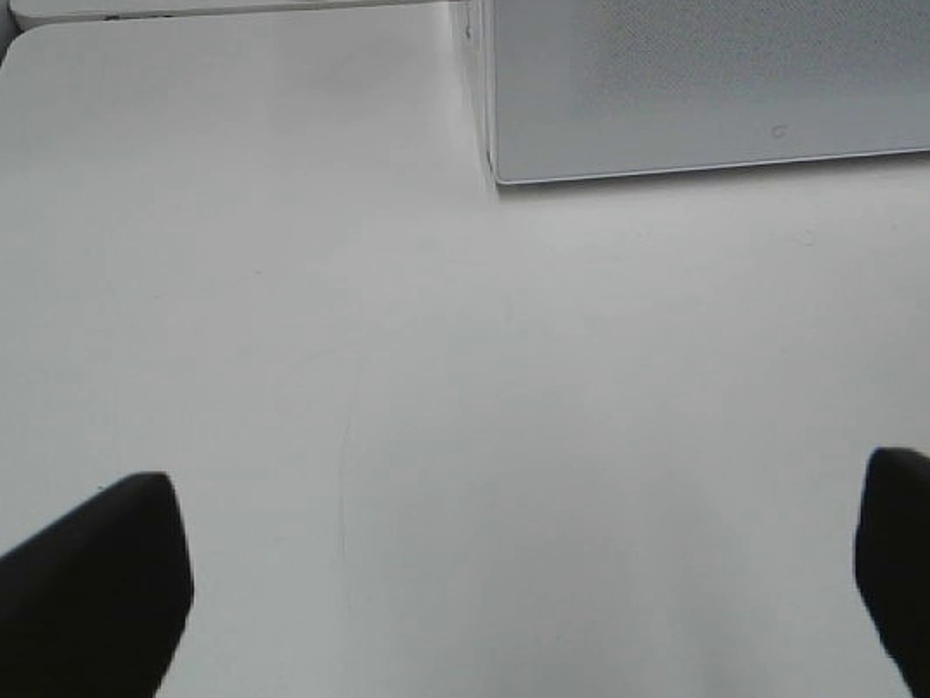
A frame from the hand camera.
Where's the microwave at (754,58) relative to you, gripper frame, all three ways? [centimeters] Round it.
Right by 13 cm; up by 5 cm; forward by 40 cm
